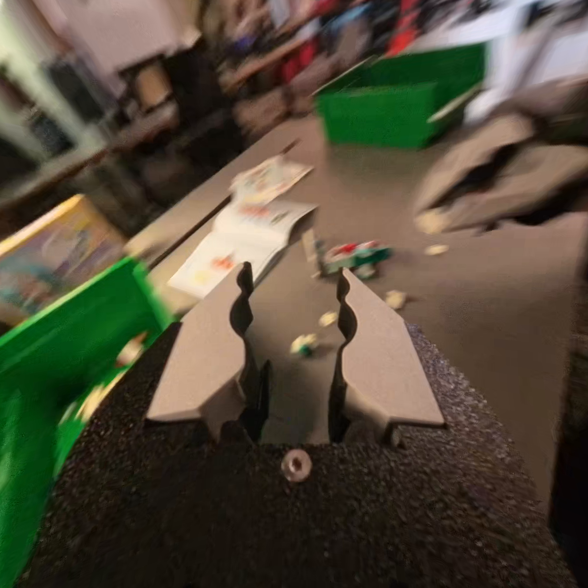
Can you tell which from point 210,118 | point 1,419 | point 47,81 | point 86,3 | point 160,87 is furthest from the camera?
point 86,3

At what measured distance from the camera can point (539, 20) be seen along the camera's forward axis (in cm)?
93.0

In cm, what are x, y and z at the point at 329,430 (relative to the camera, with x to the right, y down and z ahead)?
(3.2, 12.4, 22.5)

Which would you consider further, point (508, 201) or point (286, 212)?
point (286, 212)

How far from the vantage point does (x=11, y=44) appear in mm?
3856

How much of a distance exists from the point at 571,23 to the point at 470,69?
2.686ft

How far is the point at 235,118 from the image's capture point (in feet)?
6.79

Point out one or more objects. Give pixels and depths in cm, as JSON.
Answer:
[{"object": "grey table", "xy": [445, 334], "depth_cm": 24.9}, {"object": "half-built toy", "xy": [356, 258], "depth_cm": 31.5}]

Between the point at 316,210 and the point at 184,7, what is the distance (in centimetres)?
753.1

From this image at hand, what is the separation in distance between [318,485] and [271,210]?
0.46 m

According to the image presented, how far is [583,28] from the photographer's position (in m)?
0.78

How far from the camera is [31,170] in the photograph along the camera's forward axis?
2.05 meters

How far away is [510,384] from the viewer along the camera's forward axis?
208 mm

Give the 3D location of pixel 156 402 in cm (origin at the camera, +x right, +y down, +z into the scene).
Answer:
(-3.6, 2.9, 6.5)

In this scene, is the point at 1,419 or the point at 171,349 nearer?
the point at 171,349

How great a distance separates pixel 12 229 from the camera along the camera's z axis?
2.11 m

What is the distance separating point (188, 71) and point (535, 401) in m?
2.35

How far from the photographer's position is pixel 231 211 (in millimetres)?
479
